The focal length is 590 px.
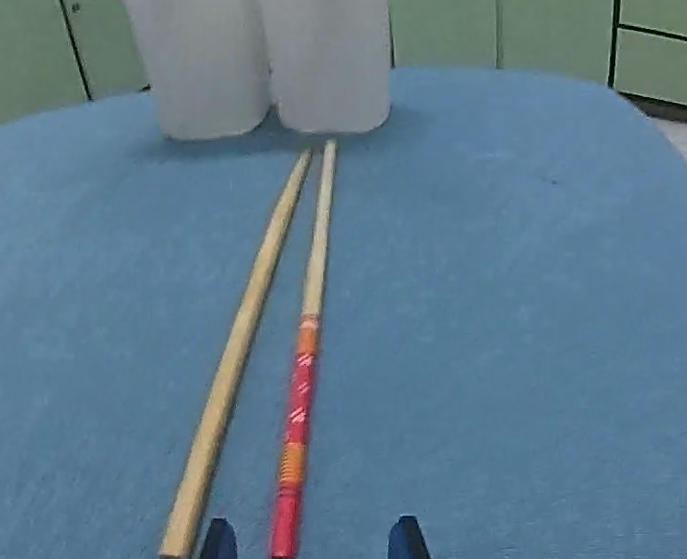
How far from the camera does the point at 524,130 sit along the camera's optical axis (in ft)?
1.054

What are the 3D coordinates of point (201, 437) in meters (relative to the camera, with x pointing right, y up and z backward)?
(-0.039, -0.042, -0.153)

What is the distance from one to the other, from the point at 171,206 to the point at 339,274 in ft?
0.353

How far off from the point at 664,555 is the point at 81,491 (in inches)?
6.21

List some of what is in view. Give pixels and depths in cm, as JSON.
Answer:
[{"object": "red-handled chopstick", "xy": [303, 382], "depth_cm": 16.9}, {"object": "plain wooden chopstick", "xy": [238, 353], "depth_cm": 18.1}]

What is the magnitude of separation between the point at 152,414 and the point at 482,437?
3.86 inches

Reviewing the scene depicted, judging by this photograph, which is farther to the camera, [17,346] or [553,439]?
[17,346]

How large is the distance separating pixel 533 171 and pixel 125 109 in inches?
12.09

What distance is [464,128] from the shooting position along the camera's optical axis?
1.067 ft

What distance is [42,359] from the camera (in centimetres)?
19.6

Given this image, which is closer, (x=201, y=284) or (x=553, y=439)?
(x=553, y=439)

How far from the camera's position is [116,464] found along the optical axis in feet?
0.507

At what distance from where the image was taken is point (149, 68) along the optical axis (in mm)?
323

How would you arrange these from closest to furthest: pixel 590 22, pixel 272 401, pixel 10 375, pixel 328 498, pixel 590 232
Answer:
pixel 328 498
pixel 272 401
pixel 10 375
pixel 590 232
pixel 590 22

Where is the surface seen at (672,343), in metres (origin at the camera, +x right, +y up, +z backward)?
(0.111, -0.017, -0.177)

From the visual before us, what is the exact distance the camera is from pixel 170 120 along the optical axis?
1.123 ft

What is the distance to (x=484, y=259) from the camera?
0.720 ft

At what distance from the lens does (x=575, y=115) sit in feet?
1.119
